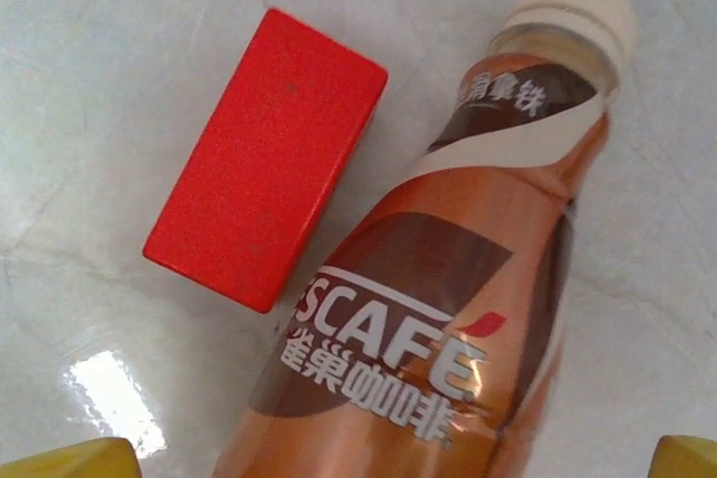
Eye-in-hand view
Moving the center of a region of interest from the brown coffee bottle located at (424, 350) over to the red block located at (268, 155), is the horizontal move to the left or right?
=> left
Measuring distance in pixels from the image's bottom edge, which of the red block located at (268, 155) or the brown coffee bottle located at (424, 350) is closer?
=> the brown coffee bottle
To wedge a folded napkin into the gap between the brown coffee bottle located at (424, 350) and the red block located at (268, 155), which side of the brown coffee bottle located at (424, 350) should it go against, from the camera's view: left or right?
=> left
